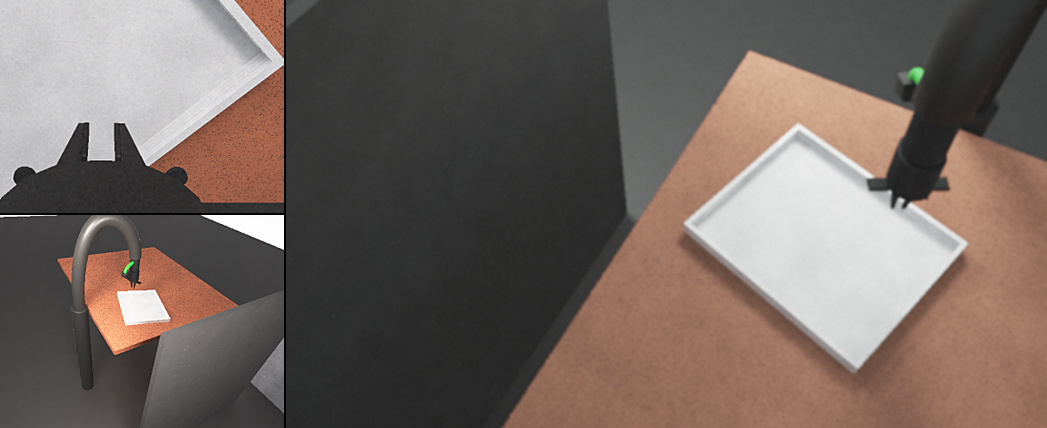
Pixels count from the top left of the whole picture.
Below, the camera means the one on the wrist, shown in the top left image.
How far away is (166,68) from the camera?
0.736 ft

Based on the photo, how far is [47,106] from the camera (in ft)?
0.754

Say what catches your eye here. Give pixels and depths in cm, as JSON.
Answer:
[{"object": "tray", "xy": [12, 16], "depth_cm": 19.4}]

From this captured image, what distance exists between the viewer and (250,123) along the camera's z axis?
259 millimetres

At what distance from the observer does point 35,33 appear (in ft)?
0.660

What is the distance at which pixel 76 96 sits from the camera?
228 millimetres
